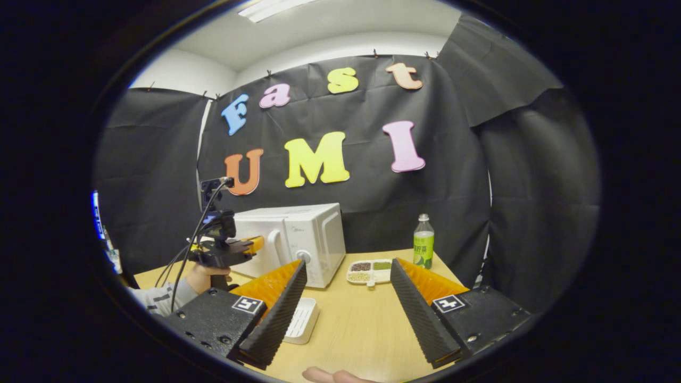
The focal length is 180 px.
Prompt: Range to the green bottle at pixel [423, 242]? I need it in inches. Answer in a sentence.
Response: From the viewpoint of this photo, the green bottle at pixel [423, 242] is 17.1 inches away.

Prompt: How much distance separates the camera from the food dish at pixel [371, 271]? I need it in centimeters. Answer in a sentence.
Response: Seen from the camera, the food dish at pixel [371, 271] lies at a depth of 50.3 centimeters.

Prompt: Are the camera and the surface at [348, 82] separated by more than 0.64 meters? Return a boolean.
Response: True

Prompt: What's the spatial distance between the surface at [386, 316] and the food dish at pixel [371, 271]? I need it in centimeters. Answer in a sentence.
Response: A string stretched from the surface at [386, 316] to the food dish at pixel [371, 271] would measure 23.0 centimeters.

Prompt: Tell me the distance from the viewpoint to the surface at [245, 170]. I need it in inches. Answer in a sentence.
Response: The distance between the lens and the surface at [245, 170] is 36.9 inches.

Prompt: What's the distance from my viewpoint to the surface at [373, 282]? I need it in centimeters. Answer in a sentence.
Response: Looking through the camera, the surface at [373, 282] is about 42.5 centimeters away.

